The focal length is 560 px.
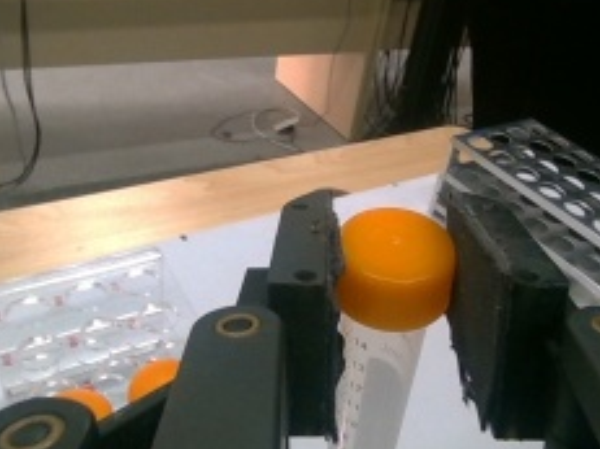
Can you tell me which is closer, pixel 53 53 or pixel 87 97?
pixel 53 53

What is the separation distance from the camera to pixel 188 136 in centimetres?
189.6

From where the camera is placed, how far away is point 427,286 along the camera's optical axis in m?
0.090

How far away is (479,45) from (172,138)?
3.268 feet

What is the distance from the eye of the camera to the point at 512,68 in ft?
4.430

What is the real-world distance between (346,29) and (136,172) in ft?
2.514

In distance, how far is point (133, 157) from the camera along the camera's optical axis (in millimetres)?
1747

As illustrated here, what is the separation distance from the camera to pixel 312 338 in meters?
0.077

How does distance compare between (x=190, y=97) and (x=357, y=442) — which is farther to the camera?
(x=190, y=97)

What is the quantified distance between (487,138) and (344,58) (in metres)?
1.558

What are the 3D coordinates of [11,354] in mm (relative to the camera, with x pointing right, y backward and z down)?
(-111, -222, 50)

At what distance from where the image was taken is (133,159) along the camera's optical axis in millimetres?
1738

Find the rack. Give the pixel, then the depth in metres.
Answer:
[81,320], 0.239 metres

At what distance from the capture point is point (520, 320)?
0.242 ft

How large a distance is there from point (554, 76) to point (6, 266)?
1184 mm

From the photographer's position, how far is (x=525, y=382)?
0.076 metres

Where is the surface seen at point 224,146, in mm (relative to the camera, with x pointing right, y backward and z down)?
(-245, -1877, -257)

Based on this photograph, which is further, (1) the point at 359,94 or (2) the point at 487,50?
(1) the point at 359,94
